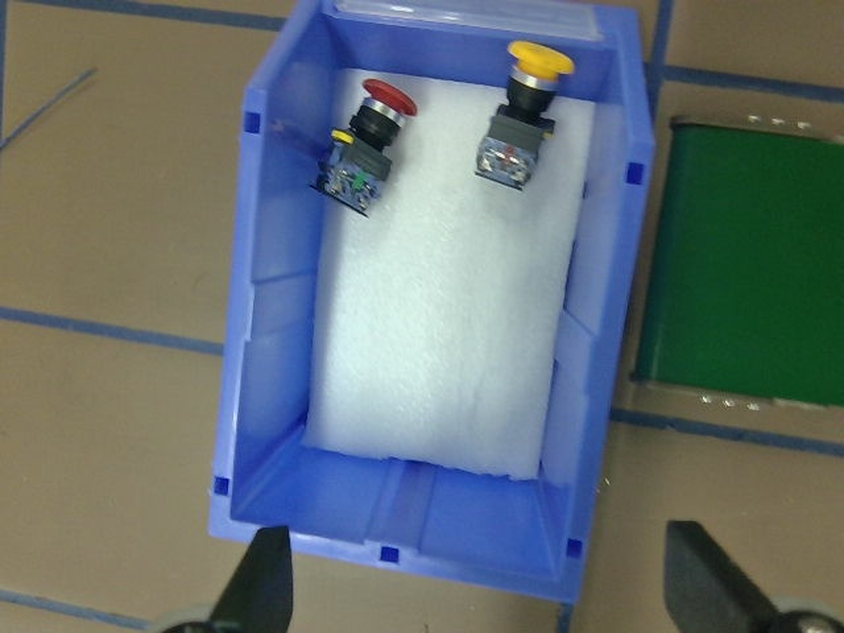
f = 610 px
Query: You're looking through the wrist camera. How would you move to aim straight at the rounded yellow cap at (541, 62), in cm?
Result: right 5.4 cm; up 18.4 cm
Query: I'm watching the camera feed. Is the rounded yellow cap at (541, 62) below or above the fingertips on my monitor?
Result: above
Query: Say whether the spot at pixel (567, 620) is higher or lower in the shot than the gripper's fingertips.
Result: lower
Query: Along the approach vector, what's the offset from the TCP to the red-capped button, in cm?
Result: 23.2 cm
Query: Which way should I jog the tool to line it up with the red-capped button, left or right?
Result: left
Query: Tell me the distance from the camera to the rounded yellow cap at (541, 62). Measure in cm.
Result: 35.1 cm
